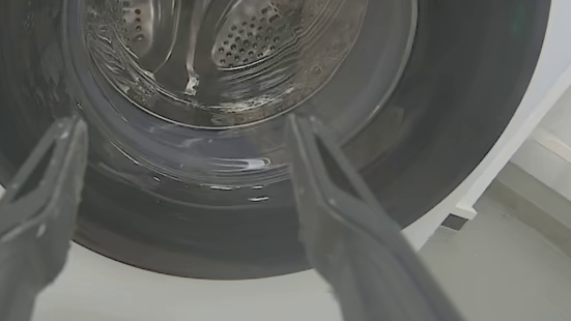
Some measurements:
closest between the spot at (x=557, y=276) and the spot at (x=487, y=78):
the spot at (x=487, y=78)
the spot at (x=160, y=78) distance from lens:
19 inches
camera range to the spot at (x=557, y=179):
75 inches
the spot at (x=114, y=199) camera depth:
19 inches
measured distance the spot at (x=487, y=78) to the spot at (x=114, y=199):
14 inches
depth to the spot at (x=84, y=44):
17 inches
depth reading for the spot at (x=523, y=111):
21 inches
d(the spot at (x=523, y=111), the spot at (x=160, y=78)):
14 inches
